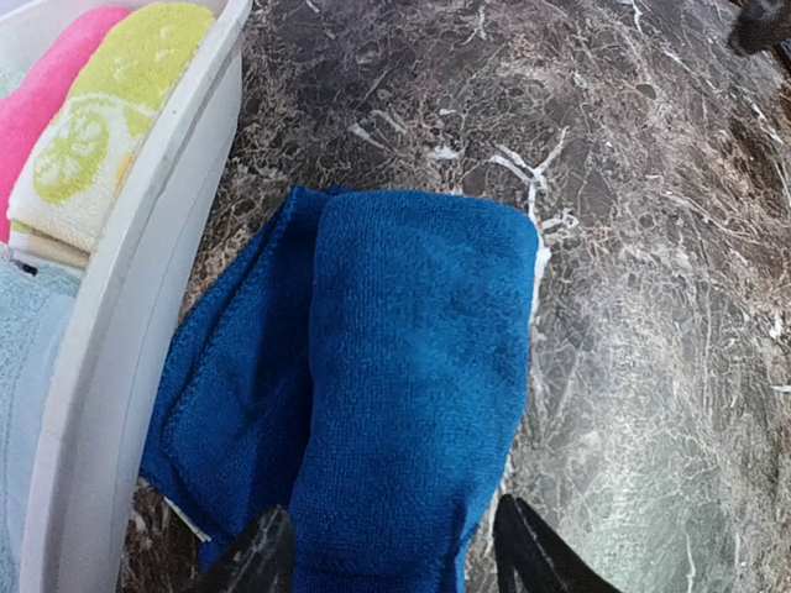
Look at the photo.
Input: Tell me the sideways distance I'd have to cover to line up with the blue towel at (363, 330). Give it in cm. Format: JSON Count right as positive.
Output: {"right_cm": -0.8}
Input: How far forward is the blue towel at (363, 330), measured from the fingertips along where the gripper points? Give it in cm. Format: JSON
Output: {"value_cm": 3.7}
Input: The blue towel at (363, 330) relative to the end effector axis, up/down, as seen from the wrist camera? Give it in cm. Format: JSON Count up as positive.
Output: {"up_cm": 3.3}
